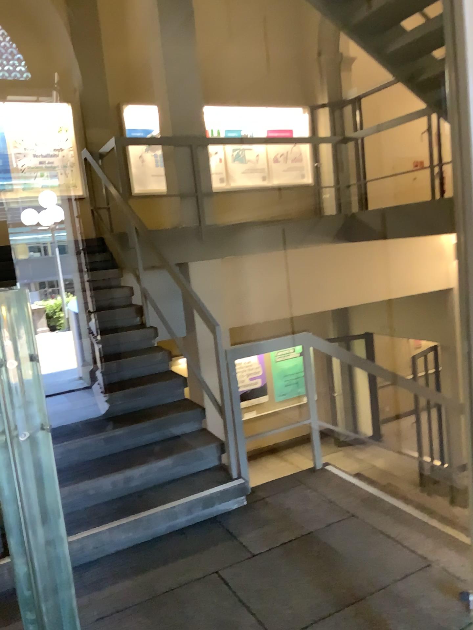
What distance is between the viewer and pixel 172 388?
12.4 feet

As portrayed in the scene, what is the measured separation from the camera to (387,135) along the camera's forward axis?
261 cm

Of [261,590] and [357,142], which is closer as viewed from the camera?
[261,590]

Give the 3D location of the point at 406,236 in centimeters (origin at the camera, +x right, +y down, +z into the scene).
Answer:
(86, -36, 264)

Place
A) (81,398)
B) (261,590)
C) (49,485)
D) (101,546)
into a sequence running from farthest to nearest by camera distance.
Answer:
(81,398)
(101,546)
(261,590)
(49,485)

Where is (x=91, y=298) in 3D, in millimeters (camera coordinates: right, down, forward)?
(-1305, -93, 4727)

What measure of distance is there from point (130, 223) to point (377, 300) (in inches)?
92.0

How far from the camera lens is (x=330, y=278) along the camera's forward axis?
3057 mm

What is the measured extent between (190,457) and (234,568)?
3.00ft

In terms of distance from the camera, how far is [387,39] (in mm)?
2527

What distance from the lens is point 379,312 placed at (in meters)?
2.87

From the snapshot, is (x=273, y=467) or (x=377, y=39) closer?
(x=377, y=39)

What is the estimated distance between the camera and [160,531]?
9.57ft

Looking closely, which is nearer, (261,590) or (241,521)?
(261,590)

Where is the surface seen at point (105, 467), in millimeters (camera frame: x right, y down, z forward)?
(-789, 973, 3184)

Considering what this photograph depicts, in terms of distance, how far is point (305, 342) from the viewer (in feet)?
10.9

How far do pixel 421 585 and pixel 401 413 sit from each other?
83cm

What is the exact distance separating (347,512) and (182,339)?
1.55 m

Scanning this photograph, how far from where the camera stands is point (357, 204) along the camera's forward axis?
2748 mm

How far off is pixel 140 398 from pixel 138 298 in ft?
3.67

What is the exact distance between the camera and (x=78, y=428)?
3441mm

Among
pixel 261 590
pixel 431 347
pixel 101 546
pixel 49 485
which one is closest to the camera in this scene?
pixel 49 485

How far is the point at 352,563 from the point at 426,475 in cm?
59
